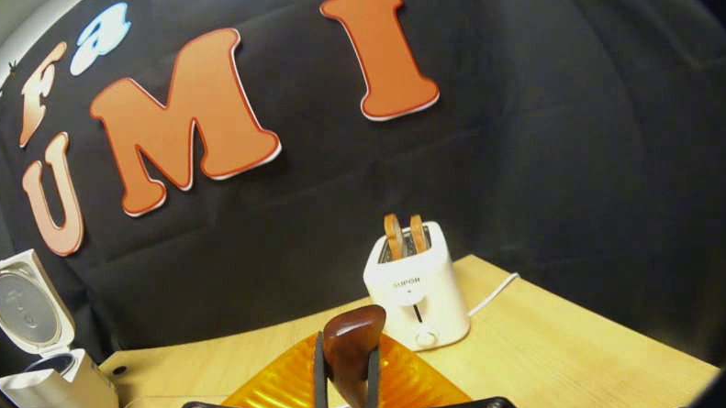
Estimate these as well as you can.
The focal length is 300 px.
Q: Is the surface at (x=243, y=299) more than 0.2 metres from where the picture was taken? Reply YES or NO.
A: YES
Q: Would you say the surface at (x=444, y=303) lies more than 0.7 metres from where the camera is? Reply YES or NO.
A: NO
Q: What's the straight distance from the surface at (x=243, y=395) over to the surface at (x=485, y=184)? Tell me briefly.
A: Straight line: 0.589 metres.
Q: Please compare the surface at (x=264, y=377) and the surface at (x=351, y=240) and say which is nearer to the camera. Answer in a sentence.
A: The closer one is the surface at (x=264, y=377).
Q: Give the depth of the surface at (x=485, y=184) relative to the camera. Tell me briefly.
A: Somewhere near 0.571 metres.
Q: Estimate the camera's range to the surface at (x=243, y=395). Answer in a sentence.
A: It's roughly 0.076 metres from the lens.
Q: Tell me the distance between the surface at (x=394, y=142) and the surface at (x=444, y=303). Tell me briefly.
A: Roughly 0.316 metres.
